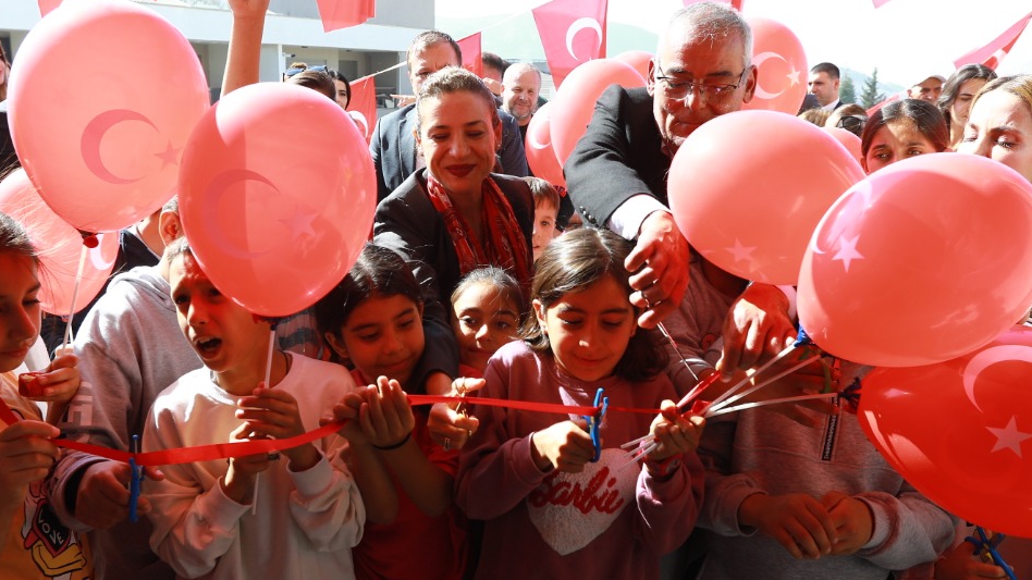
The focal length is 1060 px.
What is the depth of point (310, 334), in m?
1.753
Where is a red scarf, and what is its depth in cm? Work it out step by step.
Location: (494, 227)
Endpoints: (424, 175), (531, 276)
Size in the image = sqrt((531 - 424)**2 + (276 - 175)**2) = 147 px
True size ~ 29.7 cm
Distance from the camera = focal length * true size / size in the image = 1060 * 29.7 / 147 = 214.2 cm
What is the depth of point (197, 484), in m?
1.561
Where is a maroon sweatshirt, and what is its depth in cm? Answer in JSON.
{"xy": [569, 529], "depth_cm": 157.8}
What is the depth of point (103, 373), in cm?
167.0
